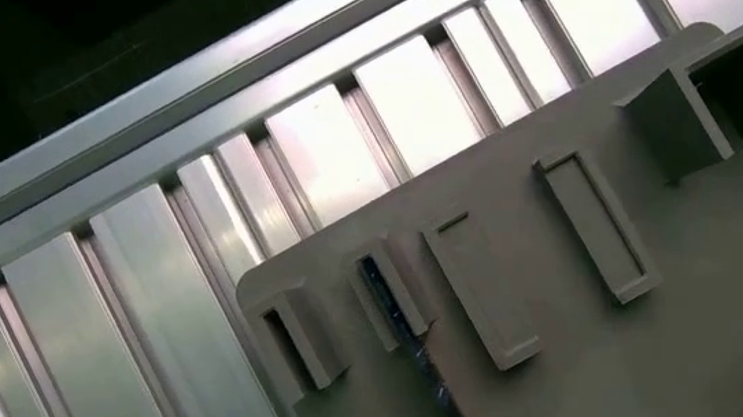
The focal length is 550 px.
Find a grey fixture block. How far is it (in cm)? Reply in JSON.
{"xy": [576, 180], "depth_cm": 19.0}
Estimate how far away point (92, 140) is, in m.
0.211
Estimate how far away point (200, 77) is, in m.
0.211
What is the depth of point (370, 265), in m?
0.179
